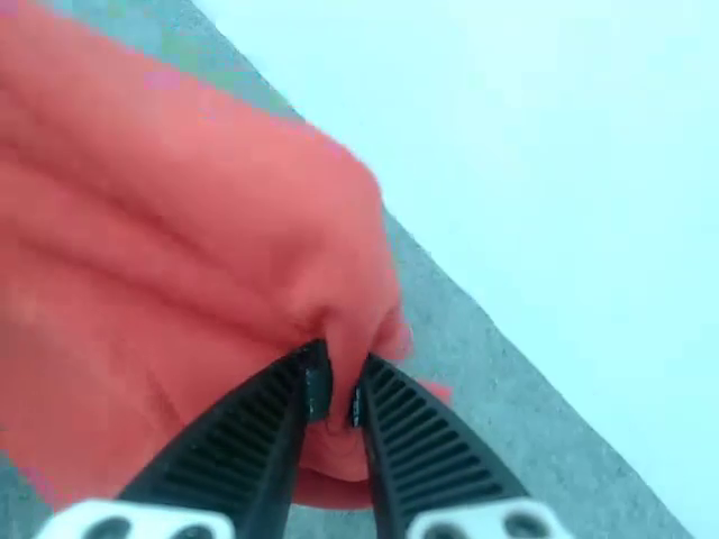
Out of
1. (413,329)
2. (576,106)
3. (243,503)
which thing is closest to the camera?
(243,503)

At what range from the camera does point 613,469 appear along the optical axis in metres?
0.484

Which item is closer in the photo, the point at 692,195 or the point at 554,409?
the point at 692,195

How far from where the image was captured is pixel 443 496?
84 mm

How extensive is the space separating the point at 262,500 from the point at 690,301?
377 mm

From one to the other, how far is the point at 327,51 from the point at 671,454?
0.461 m

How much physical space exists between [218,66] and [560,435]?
42.6cm

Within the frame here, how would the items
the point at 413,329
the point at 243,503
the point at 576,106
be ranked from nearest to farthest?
the point at 243,503 < the point at 576,106 < the point at 413,329

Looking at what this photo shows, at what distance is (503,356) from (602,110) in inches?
8.96

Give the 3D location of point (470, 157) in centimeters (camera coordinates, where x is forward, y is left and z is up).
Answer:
(37.6, -7.4, 8.4)

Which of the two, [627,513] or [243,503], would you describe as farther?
[627,513]

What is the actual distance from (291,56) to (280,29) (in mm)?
20

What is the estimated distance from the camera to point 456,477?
0.088m

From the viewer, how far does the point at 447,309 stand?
17.22 inches

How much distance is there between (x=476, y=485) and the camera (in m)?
0.086

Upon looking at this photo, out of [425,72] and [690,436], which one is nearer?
[425,72]

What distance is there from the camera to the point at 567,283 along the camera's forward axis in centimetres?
40.6

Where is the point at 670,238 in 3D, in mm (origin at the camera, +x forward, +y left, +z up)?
(343, -202, 21)

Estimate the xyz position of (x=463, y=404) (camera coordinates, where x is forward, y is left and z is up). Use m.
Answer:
(0.412, -0.076, -0.110)

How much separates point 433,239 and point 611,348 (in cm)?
17.5

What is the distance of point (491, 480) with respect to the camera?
3.43 inches

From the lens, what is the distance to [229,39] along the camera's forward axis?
1.322ft

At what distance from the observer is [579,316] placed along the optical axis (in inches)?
16.53
